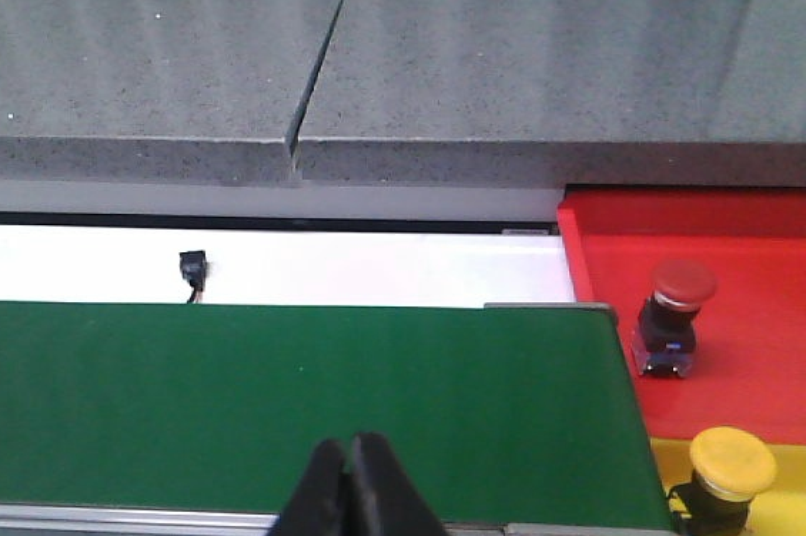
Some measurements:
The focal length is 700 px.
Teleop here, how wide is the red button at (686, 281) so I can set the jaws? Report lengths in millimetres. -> 36
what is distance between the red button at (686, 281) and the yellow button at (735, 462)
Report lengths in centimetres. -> 13.2
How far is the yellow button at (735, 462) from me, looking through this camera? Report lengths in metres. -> 0.334
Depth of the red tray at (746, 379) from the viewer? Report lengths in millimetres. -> 466
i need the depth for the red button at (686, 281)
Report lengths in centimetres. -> 42.9
